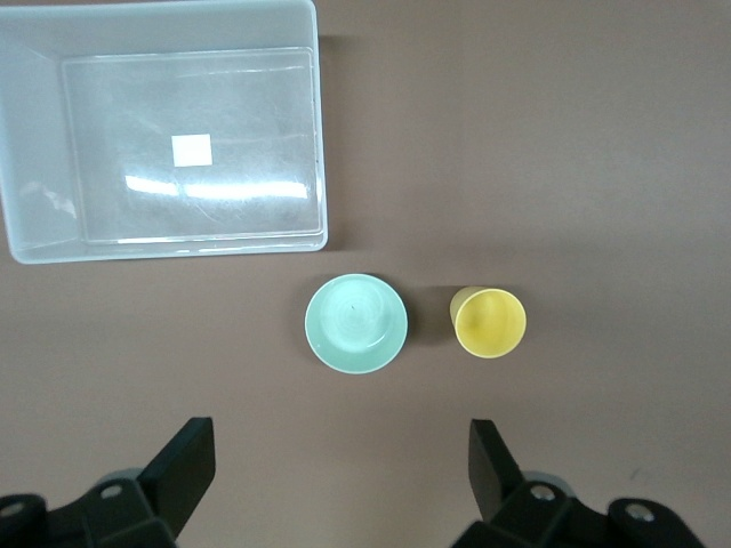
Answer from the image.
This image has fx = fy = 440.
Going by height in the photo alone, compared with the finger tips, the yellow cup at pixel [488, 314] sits higher.
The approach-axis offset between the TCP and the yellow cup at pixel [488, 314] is 37.6 cm.
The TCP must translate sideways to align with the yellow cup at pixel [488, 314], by 15.5 cm right.
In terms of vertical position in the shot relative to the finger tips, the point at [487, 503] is further down.
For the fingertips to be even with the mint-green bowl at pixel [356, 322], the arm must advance 39.5 cm.
